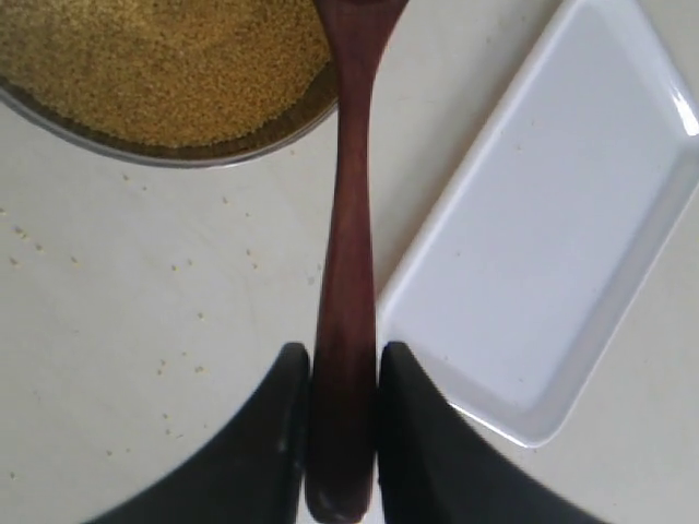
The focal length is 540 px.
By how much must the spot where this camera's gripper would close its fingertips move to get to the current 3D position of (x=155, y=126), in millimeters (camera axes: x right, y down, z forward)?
(-62, -69, 56)

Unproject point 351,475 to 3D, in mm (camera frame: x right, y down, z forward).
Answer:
(1, 43, 99)

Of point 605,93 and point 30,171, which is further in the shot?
point 605,93

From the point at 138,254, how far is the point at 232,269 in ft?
0.136

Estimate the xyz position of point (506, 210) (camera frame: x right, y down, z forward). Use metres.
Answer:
(0.096, -0.017, 0.324)

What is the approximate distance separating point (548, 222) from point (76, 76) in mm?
281

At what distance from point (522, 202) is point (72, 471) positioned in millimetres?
273

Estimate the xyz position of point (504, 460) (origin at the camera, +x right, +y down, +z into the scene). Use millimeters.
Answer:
(22, 31, 75)

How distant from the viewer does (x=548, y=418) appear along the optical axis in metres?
0.381

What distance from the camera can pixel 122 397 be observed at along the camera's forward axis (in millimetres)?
236

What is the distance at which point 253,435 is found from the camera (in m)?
0.080

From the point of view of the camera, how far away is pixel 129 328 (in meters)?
0.231

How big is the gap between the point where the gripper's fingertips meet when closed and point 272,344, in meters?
0.152

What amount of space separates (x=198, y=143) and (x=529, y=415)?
0.303m

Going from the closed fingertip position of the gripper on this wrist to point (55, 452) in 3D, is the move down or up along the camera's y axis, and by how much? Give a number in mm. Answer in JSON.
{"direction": "down", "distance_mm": 57}

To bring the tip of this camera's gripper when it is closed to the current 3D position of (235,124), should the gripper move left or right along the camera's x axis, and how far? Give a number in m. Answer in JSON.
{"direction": "left", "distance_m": 0.038}

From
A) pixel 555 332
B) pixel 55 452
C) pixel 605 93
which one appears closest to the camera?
pixel 55 452

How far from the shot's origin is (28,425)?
21.9 centimetres

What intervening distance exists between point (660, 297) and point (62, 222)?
0.423 metres

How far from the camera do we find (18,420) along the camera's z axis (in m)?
0.217

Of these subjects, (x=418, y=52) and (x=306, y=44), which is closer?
(x=306, y=44)

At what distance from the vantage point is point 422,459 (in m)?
0.074

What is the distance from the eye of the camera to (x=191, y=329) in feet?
0.802

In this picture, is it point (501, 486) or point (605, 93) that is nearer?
point (501, 486)

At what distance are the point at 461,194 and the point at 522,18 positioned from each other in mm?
103

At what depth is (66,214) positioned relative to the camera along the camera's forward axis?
0.689 feet

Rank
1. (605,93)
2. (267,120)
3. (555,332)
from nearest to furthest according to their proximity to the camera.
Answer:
(267,120)
(605,93)
(555,332)
